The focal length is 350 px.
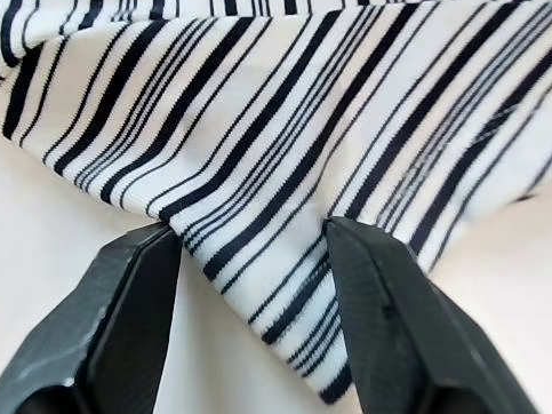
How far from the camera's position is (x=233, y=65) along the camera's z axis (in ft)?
0.332

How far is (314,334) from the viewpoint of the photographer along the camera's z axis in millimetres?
93

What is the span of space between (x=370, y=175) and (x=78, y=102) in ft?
0.282

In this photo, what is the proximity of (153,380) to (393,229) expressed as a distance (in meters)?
0.071

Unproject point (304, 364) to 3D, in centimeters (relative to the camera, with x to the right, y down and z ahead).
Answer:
(0.8, 4.2, 9.3)

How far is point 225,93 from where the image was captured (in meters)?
0.100

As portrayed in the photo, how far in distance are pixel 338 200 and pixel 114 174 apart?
63mm

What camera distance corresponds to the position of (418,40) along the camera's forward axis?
0.351ft

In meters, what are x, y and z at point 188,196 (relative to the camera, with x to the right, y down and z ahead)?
(-0.024, -0.003, 0.095)

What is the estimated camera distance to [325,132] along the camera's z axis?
102 mm

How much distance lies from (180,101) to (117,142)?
2.2 cm

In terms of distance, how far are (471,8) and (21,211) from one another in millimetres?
149

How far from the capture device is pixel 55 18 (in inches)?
3.76

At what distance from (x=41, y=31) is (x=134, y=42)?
0.026 m

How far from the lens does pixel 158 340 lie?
0.254ft

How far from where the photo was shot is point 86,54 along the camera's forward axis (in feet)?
0.310

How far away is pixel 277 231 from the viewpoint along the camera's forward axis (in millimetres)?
96

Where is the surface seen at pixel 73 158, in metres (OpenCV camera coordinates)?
(-0.059, -0.014, 0.098)
